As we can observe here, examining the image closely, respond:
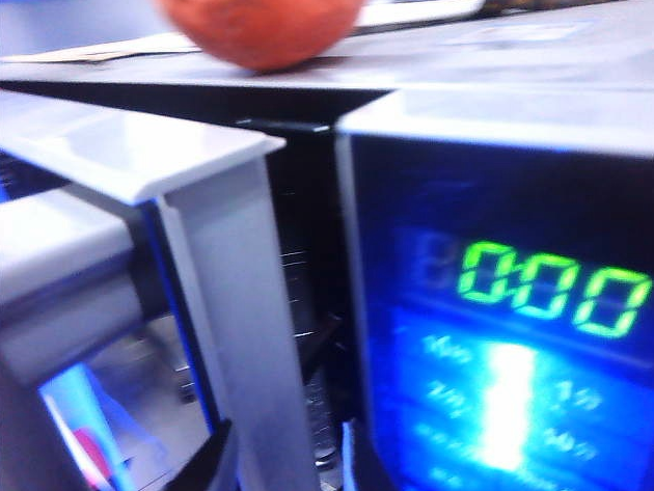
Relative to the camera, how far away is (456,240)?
0.311 ft

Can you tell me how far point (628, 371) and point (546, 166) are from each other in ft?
0.133

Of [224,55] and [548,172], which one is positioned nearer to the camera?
[548,172]

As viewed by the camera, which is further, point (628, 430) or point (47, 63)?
point (47, 63)

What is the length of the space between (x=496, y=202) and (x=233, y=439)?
6.8 cm

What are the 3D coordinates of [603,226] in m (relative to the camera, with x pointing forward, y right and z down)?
(0.077, 0.045, -0.003)

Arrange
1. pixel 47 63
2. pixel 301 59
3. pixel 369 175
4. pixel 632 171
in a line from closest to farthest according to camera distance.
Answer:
pixel 632 171, pixel 369 175, pixel 301 59, pixel 47 63

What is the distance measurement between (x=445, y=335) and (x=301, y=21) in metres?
0.092

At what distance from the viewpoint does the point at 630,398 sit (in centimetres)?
8.7

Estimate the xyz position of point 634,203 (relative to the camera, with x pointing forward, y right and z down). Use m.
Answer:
(0.073, 0.048, -0.006)

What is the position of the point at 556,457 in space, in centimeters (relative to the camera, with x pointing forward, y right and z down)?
(10.4, 5.1, 4.7)

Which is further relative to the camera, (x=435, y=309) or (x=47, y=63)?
(x=47, y=63)

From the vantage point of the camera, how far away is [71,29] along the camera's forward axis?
1.729 feet

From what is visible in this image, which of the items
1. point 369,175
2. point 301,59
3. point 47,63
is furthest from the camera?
point 47,63

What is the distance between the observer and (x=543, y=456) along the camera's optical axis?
0.350 feet

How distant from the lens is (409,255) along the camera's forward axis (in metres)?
0.104

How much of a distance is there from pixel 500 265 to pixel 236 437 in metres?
0.063

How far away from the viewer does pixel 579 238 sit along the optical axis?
80 millimetres

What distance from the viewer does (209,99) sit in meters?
0.155

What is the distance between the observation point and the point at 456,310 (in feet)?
0.338

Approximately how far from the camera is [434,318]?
0.108 m

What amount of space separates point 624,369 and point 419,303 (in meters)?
0.041
